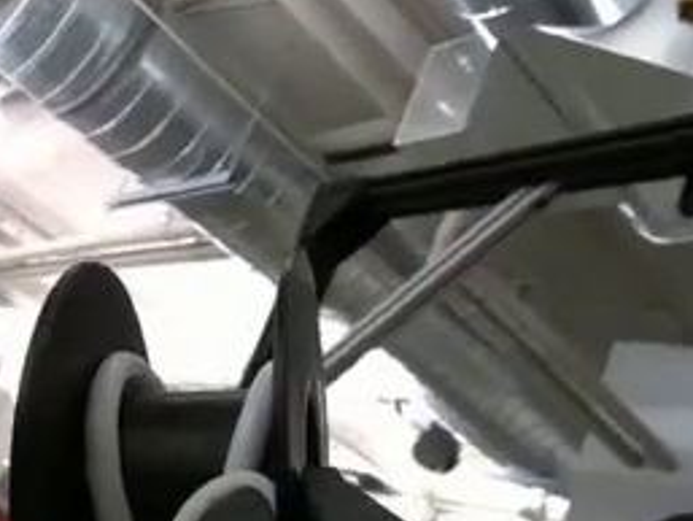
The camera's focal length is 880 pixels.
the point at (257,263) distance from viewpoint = 316.9 centimetres
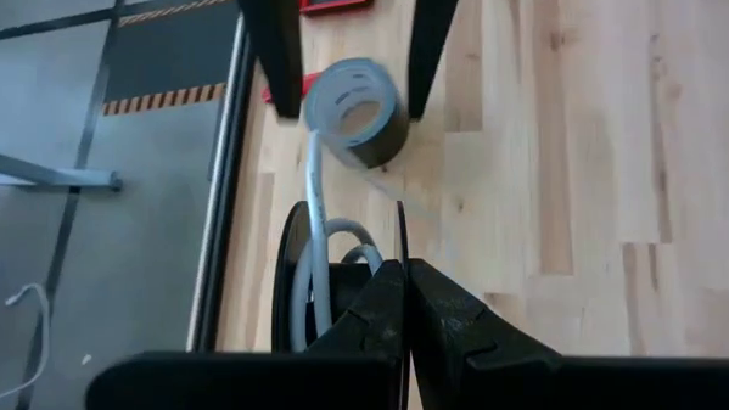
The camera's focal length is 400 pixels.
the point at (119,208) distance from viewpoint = 165.4 centimetres
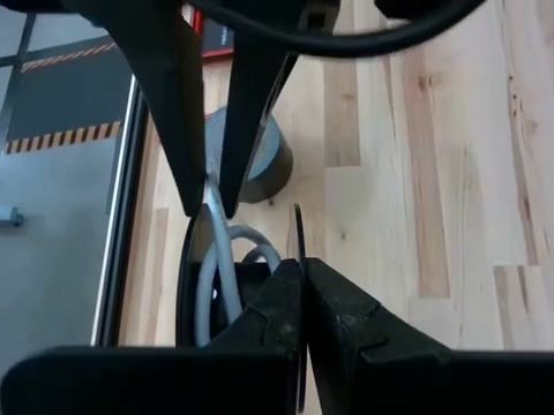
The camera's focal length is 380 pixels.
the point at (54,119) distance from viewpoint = 174.6 centimetres
